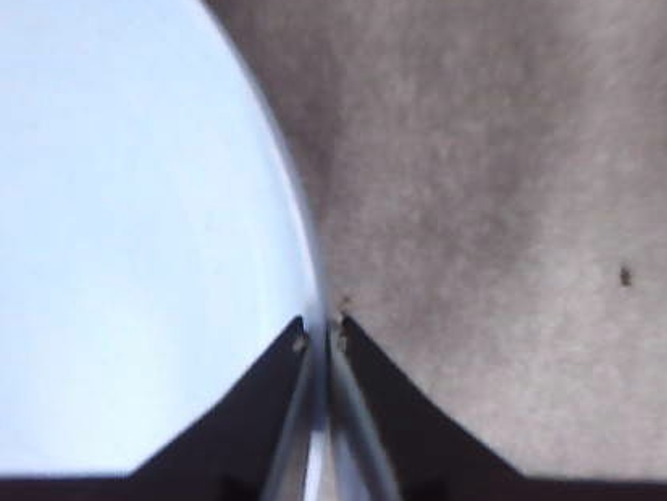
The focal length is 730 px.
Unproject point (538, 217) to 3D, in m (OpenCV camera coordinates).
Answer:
(0.061, -0.010, 0.218)

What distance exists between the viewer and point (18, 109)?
181 millimetres

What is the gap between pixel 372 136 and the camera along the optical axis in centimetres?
23.8

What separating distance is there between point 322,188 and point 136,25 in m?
0.103

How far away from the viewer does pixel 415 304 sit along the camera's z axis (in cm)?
23.4

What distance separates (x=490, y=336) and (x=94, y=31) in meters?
0.142

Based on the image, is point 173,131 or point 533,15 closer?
point 173,131

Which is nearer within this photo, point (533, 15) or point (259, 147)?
point (259, 147)

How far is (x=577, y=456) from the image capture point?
0.711 ft

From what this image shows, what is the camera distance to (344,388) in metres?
0.107

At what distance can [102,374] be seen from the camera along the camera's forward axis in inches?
7.64

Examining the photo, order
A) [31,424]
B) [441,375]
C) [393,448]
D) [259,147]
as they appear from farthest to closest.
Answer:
[441,375] → [31,424] → [259,147] → [393,448]

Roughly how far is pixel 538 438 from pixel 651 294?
5.3cm

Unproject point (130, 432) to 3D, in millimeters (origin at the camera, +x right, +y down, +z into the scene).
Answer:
(-53, 47, 193)

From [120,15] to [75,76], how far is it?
0.89 inches

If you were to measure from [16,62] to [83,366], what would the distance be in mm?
80

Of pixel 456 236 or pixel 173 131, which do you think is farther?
pixel 456 236

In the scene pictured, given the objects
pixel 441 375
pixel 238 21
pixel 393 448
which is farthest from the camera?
pixel 238 21

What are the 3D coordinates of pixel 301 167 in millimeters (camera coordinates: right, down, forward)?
(-11, -29, 249)

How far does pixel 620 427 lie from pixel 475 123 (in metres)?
0.097

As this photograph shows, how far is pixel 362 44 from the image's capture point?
0.783ft

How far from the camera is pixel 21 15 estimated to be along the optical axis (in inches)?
6.62

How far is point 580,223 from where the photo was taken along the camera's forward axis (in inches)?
8.40
